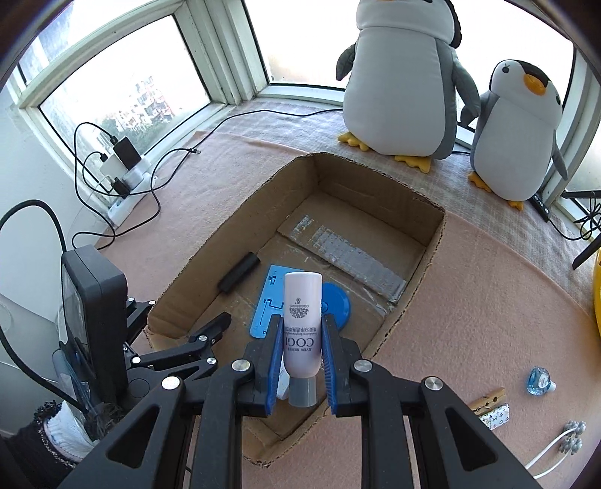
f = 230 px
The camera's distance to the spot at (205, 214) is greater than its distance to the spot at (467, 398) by 0.16 m.
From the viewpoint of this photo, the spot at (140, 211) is 0.36 m away.
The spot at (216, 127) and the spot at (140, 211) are 0.26 m apart.
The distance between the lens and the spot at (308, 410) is 0.18 m.
